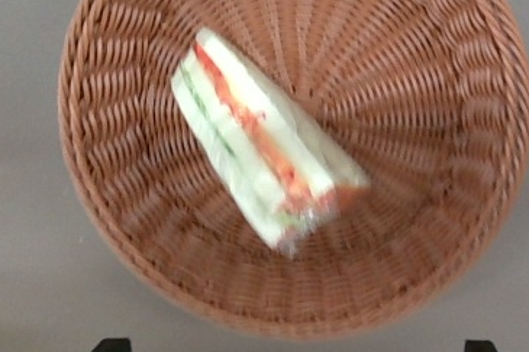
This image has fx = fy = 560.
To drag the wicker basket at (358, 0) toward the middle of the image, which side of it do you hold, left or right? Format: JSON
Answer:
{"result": "left"}
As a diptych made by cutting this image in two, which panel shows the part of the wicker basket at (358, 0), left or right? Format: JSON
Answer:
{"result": "right"}
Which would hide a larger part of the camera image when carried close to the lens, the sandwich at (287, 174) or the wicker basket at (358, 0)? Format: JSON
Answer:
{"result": "the wicker basket"}
